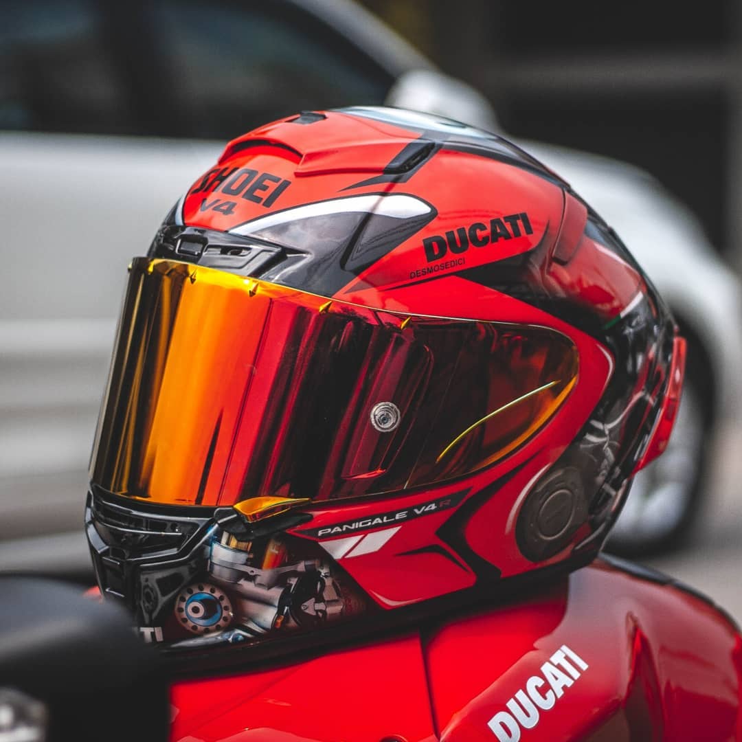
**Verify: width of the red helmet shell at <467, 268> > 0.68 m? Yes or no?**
No.

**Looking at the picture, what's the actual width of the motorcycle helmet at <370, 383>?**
Maybe 0.270 m.

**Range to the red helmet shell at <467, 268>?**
It's roughly 0.878 m from the lens.

